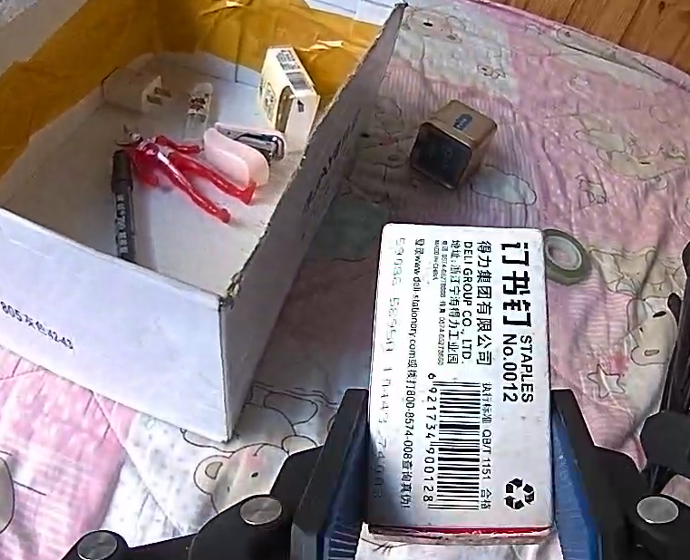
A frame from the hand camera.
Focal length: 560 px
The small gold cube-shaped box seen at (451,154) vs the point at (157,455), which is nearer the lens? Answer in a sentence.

For the small gold cube-shaped box seen at (451,154) versus the point at (157,455), closer to the camera is the point at (157,455).

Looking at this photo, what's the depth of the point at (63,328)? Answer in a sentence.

Measured from the camera, the point at (63,328) is 9.4 inches away.

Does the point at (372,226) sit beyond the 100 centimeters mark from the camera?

No.

